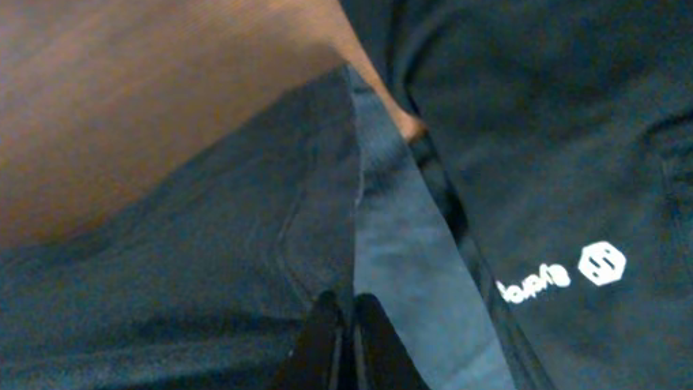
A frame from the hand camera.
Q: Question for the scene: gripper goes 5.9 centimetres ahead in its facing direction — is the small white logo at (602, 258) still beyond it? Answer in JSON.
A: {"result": true}
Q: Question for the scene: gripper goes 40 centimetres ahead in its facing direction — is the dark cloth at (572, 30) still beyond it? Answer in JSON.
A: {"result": false}
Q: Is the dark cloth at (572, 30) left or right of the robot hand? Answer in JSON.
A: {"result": "right"}
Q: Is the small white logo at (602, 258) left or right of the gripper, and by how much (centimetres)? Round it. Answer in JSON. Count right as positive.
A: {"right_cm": 15}
